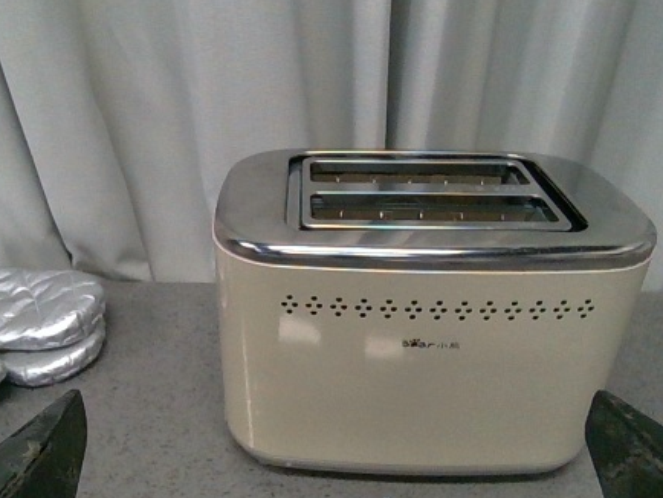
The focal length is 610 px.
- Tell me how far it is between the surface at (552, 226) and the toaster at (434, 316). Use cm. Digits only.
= 8.4
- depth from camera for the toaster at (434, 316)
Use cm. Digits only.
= 33.5
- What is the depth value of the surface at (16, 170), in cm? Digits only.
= 53.5
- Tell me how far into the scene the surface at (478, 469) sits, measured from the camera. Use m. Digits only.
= 0.399
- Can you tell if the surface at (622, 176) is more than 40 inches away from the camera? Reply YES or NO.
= NO
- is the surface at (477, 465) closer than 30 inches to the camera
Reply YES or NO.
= YES
